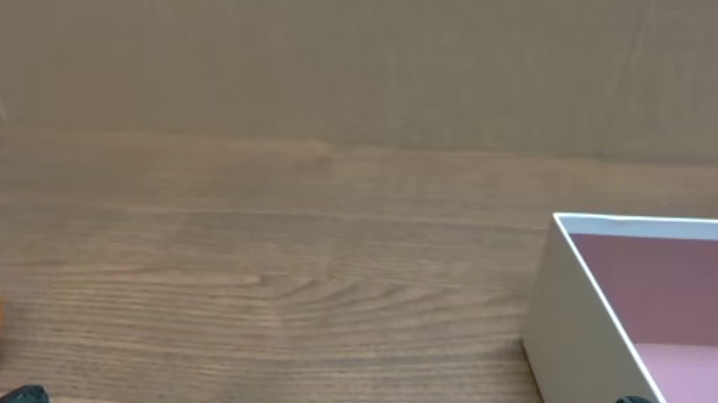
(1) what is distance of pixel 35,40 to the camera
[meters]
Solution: 0.569
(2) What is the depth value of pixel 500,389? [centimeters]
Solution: 31.9
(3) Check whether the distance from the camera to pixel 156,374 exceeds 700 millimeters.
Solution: No
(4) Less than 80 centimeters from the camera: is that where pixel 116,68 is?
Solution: Yes
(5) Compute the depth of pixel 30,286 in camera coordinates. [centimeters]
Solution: 37.4
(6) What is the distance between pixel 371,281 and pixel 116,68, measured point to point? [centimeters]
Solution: 37.2
